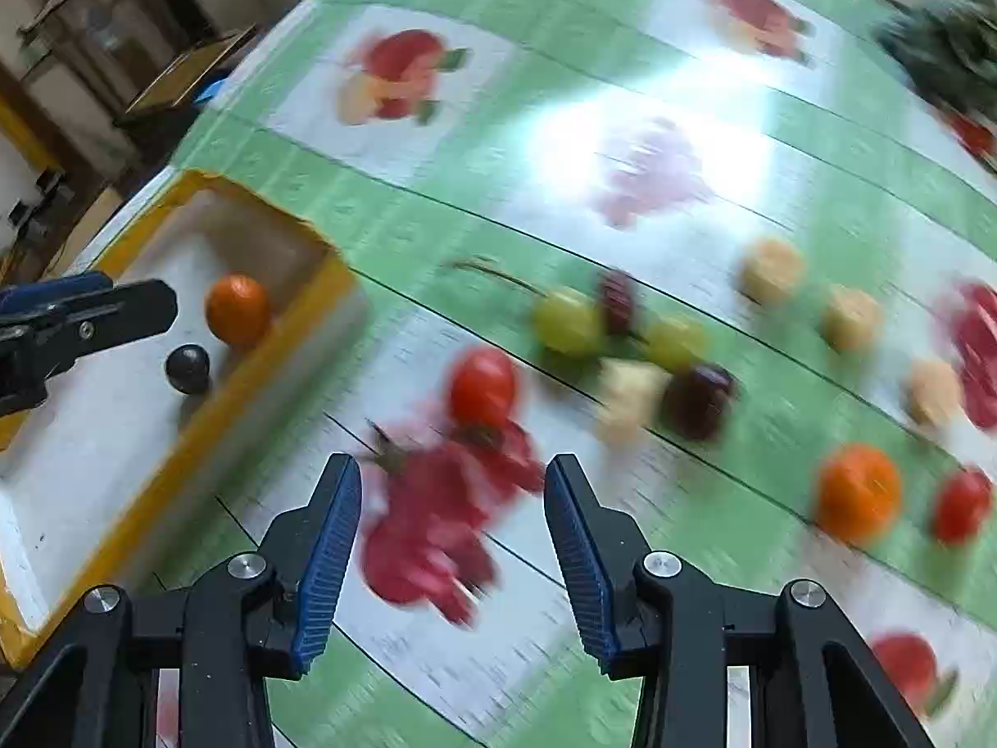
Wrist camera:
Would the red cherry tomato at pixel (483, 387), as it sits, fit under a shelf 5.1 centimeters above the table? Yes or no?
yes
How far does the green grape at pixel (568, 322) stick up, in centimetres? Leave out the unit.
2.1
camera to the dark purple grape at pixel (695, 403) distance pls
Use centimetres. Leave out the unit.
16.4
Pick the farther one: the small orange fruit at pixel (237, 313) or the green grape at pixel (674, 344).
small orange fruit
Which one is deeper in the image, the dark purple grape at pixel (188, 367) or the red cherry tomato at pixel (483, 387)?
dark purple grape
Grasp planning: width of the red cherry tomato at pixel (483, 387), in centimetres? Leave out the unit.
2.6
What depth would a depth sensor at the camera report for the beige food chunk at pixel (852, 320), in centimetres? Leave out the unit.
15.8
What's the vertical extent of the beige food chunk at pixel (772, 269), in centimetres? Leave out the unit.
2.1
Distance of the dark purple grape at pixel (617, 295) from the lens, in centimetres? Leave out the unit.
19.6
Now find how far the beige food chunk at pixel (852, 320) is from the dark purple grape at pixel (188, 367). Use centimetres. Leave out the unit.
31.5
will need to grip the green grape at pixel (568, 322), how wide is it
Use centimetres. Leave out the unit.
2.8
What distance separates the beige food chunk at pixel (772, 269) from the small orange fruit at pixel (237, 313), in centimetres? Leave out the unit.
24.9
